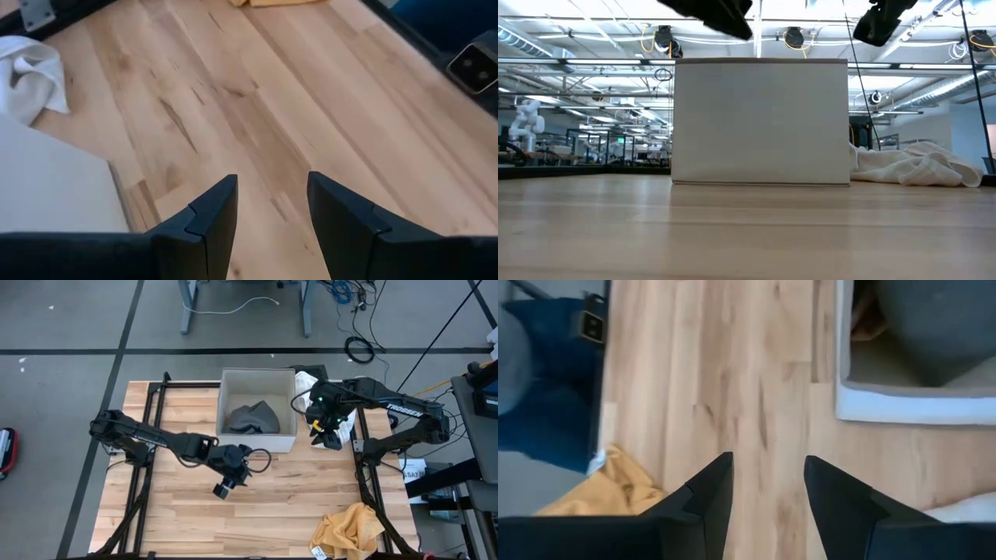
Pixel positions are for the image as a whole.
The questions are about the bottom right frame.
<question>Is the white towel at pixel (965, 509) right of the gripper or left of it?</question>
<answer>right</answer>
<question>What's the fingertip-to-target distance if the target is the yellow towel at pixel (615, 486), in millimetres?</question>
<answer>344</answer>
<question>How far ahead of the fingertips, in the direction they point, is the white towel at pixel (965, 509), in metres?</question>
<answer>0.128</answer>
